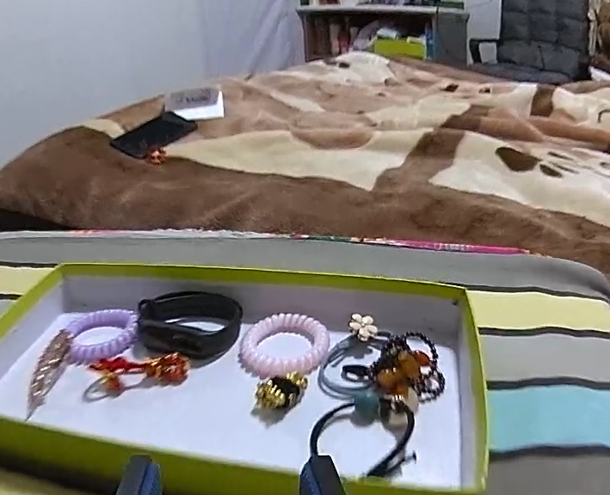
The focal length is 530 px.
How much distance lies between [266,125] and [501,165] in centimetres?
43.2

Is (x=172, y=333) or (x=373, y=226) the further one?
(x=373, y=226)

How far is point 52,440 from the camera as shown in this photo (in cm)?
20.9

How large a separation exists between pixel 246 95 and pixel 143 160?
35.1cm

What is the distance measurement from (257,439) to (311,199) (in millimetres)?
435

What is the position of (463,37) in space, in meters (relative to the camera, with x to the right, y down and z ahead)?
(0.796, -1.051, 2.396)

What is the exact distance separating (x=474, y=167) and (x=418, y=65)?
1.00 metres

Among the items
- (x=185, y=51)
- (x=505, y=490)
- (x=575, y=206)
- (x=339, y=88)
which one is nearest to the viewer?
(x=505, y=490)

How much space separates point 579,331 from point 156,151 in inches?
28.98

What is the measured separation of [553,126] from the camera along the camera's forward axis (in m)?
0.99

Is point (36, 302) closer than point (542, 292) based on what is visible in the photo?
Yes

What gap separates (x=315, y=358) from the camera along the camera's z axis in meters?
0.29

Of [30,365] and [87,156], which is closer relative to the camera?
[30,365]

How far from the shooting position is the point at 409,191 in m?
0.69

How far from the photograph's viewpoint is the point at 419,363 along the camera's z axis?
275 mm

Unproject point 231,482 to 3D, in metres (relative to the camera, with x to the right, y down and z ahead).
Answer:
(-0.028, 0.093, 0.195)

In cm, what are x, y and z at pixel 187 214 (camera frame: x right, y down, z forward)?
(-14.7, -4.4, 66.2)

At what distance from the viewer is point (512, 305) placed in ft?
1.13

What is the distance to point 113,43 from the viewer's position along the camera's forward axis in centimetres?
170.5

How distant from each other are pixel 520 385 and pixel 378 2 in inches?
105.55

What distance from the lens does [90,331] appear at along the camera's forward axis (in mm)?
329

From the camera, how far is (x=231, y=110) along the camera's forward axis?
3.409 feet

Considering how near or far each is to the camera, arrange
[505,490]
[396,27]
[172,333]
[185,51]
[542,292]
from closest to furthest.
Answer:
1. [505,490]
2. [172,333]
3. [542,292]
4. [185,51]
5. [396,27]
